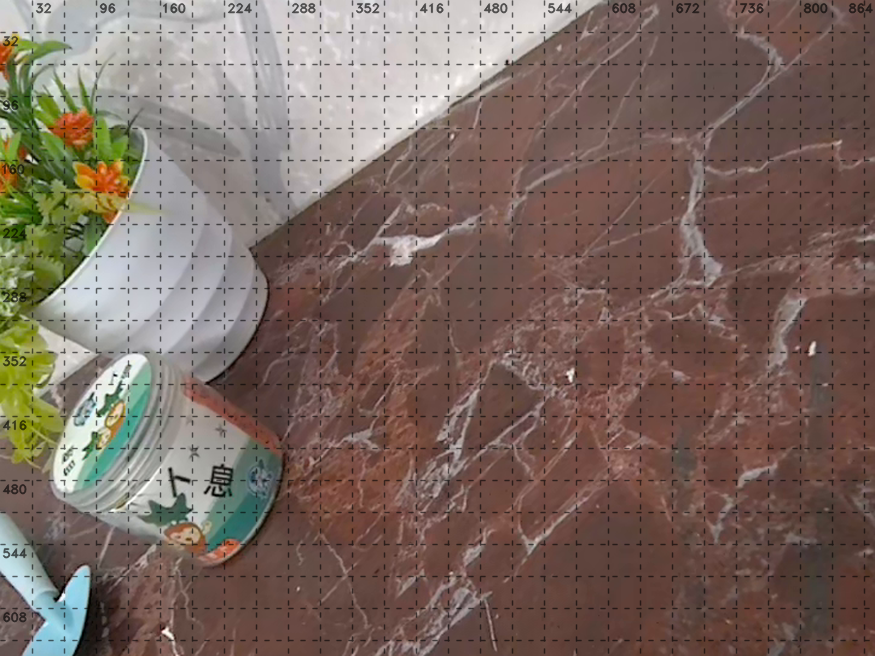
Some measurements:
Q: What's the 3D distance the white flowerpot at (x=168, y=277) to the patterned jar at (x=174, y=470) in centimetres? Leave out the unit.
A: 13.3
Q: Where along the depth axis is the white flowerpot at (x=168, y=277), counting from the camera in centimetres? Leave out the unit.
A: 48.3
